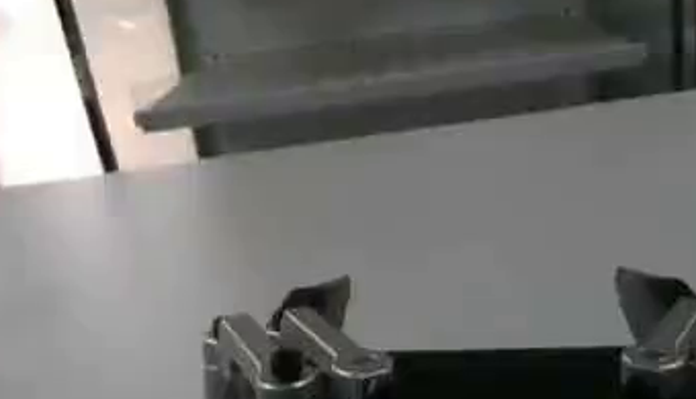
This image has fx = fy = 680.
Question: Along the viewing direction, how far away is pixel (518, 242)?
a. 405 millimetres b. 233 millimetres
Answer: a

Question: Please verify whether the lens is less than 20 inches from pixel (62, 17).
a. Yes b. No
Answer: b

